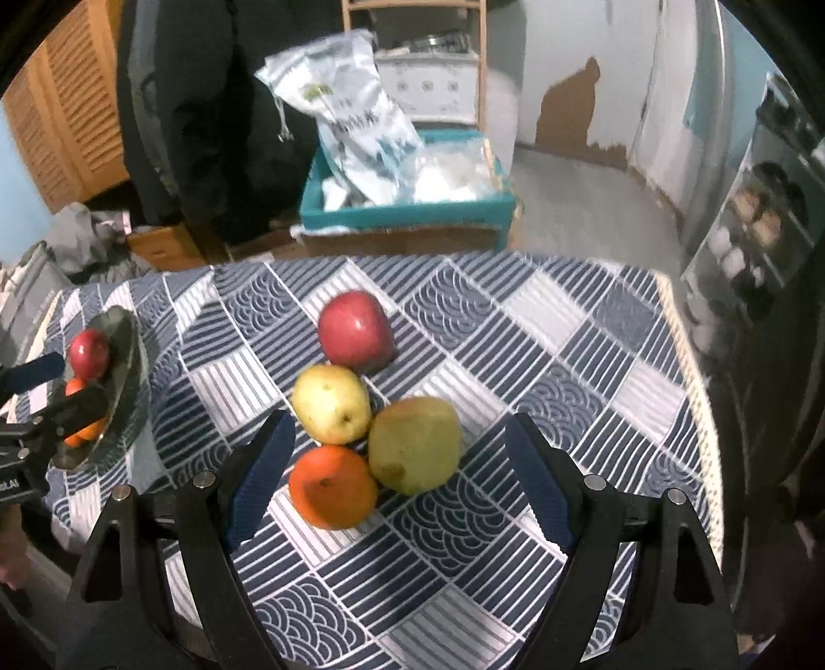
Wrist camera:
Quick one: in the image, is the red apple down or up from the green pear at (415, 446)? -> up
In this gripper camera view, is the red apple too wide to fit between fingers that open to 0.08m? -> no
